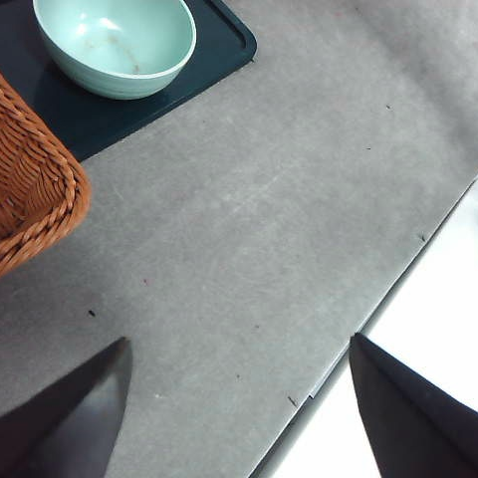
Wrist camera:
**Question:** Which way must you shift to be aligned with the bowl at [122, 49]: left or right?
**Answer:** left

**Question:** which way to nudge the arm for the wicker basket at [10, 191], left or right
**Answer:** left

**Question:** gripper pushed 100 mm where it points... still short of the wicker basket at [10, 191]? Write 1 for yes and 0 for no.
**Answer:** 1

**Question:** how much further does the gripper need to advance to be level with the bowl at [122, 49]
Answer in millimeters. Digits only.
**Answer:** 333

